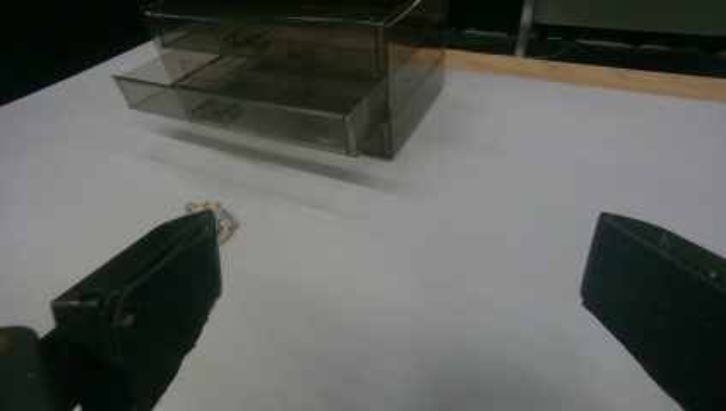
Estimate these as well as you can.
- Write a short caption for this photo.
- A gripper hovers over a white table with a sparkly trinket and a clear smoky drawer box.
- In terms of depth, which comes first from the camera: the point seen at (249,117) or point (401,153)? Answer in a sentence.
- It's the point seen at (249,117).
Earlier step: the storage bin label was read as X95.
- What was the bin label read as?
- The bin label was read as X95.
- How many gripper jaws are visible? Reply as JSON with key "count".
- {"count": 2}
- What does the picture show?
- Two dark gripper fingers frame a white tabletop holding a small shiny ornament and a translucent smoky organizer with a drawer pulled open.
